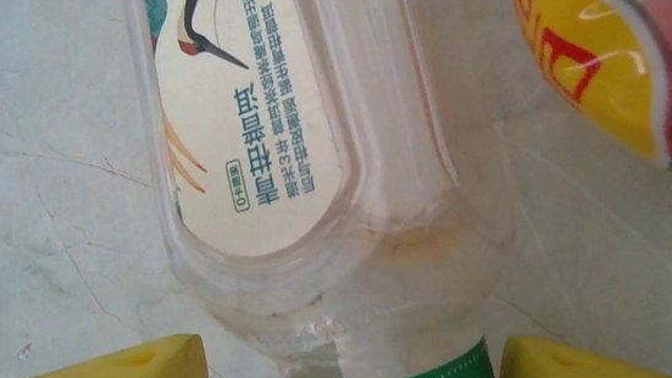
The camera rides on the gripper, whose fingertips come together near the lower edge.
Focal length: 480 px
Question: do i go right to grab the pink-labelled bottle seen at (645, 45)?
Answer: Yep.

